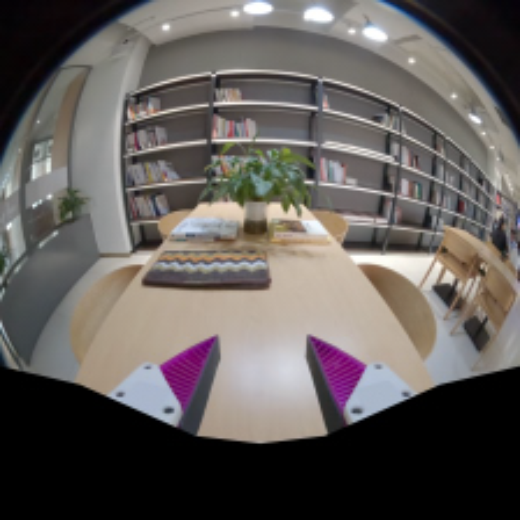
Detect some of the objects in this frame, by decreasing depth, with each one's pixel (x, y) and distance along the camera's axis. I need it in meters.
black metal bookshelf: [414, 177]; 2.043 m
book: [161, 135]; 1.716 m
wooden chair: [335, 224]; 1.121 m
wooden chair: [168, 224]; 1.087 m
book: [189, 228]; 0.751 m
book: [279, 228]; 0.749 m
green potted plant: [254, 179]; 0.582 m
book: [172, 268]; 0.530 m
wooden chair: [409, 305]; 0.497 m

